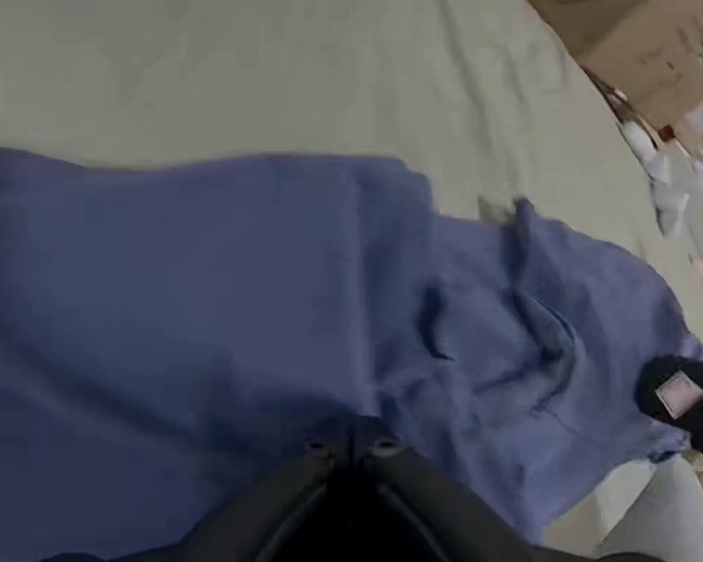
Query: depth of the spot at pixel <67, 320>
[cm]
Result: From the lens, the spot at pixel <67, 320> is about 10.0 cm away.
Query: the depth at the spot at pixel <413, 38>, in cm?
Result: In camera coordinates, the spot at pixel <413, 38> has a depth of 28.3 cm.
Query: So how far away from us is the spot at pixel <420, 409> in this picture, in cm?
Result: The picture puts the spot at pixel <420, 409> at a depth of 14.6 cm.
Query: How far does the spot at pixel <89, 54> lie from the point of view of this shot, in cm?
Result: The range from the camera to the spot at pixel <89, 54> is 14.0 cm.
